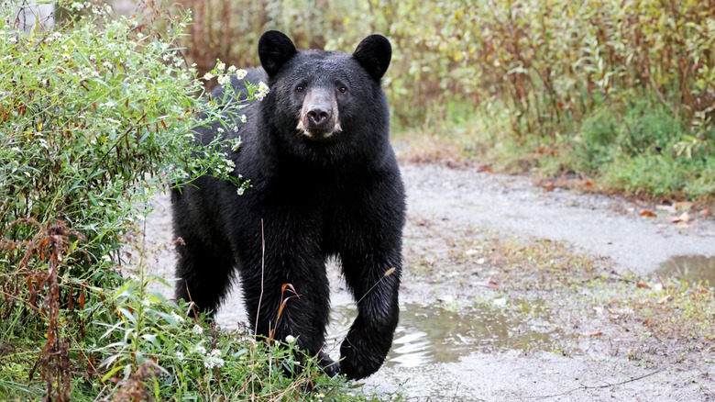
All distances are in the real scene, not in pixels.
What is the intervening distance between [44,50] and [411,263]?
7.55 metres

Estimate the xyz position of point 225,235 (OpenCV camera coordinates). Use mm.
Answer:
(-712, 186, 9430)

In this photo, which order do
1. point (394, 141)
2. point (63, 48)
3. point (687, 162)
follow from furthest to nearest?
point (394, 141) > point (687, 162) > point (63, 48)

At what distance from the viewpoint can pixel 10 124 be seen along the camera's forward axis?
7.11m

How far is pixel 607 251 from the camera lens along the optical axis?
1477 centimetres

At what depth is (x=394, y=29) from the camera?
23703 millimetres

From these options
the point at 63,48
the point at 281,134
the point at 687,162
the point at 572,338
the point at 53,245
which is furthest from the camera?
the point at 687,162

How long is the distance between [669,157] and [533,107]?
396cm

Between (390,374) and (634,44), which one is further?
(634,44)

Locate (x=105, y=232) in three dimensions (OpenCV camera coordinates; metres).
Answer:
(-1.01, 0.13, 6.97)

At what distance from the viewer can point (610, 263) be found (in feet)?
46.2

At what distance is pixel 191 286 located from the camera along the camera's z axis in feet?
37.0

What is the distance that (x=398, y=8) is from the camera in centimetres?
2533

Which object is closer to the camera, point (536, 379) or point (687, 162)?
point (536, 379)

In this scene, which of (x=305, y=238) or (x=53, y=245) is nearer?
(x=53, y=245)

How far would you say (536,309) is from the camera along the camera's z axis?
12195 mm

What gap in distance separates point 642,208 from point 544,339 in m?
6.37

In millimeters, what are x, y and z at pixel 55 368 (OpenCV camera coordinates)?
(-1075, 596, 6203)

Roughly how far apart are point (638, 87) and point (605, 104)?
1.98ft

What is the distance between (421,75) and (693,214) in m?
9.99

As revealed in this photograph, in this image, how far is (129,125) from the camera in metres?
7.66

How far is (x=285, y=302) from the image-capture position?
8273 millimetres

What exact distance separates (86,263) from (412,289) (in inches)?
238
